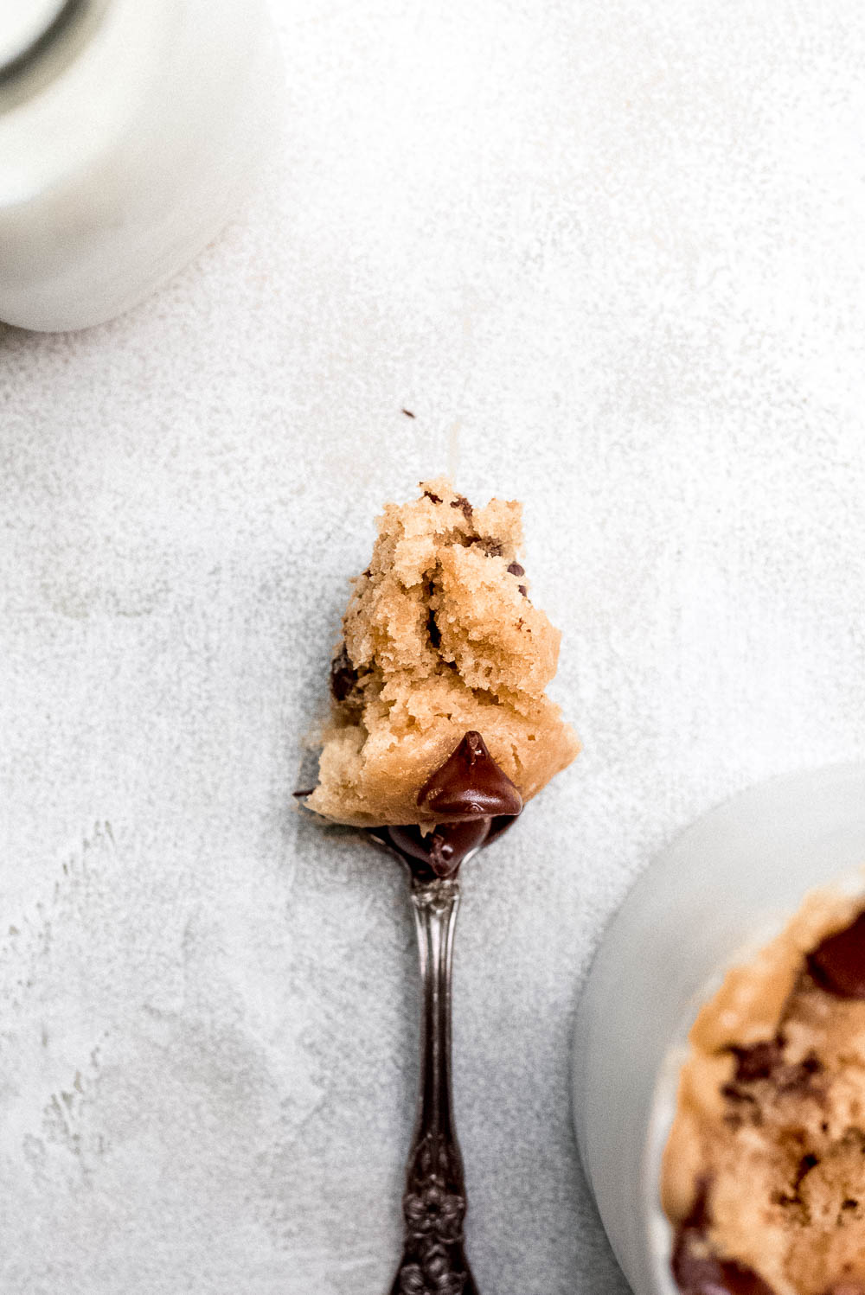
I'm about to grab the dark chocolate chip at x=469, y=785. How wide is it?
1.4 centimeters
